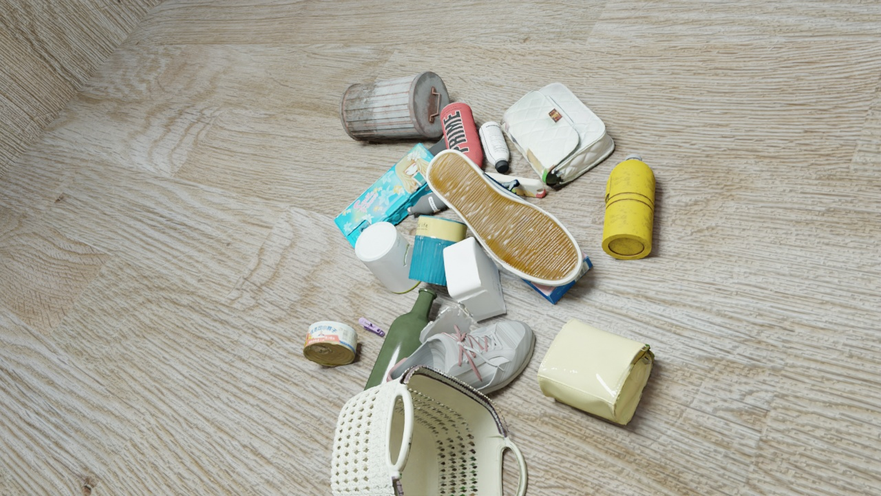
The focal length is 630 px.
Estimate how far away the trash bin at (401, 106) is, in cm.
129.2
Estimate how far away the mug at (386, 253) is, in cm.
107.9
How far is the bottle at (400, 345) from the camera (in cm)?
98.0
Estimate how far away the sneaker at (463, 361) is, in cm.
88.6
